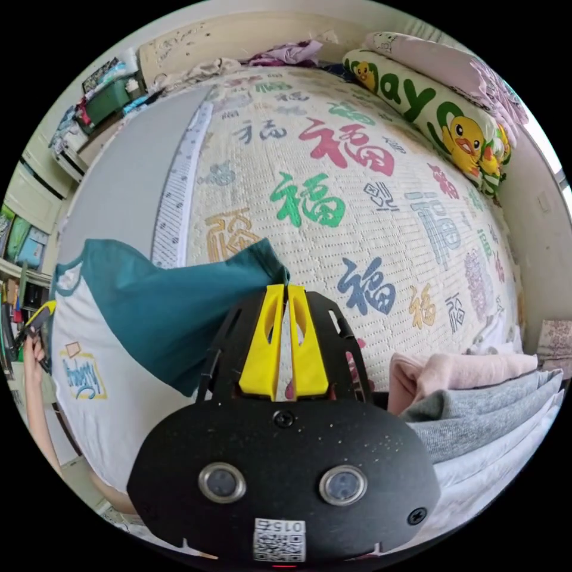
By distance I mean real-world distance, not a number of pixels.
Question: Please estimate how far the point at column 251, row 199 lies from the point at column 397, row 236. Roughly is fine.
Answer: 27 centimeters

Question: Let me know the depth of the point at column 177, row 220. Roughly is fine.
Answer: 25 centimeters

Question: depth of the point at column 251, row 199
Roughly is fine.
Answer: 26 centimeters

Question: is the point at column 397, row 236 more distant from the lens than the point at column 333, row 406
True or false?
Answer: True

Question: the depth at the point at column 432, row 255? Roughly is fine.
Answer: 26 centimeters

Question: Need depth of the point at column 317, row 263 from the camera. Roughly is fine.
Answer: 24 centimeters

